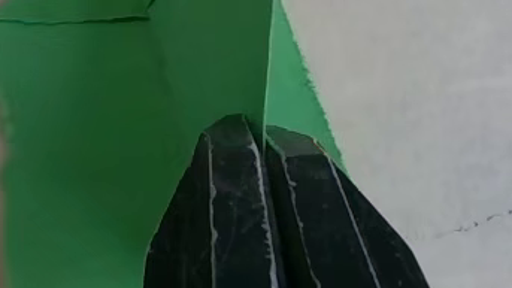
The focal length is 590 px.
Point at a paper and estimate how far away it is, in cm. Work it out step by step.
Pixel: (150, 35)
Endpoints: (8, 144), (317, 101)
Apparent size = √((317 - 8)² + (144 - 101)²) = 312 px
True size ≈ 6.7 cm
Depth = focal length · true size / apparent size = 590 · 6.7 / 312 = 12.7 cm
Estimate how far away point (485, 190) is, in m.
0.135
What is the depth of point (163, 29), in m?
0.134
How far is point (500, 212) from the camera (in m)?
0.132
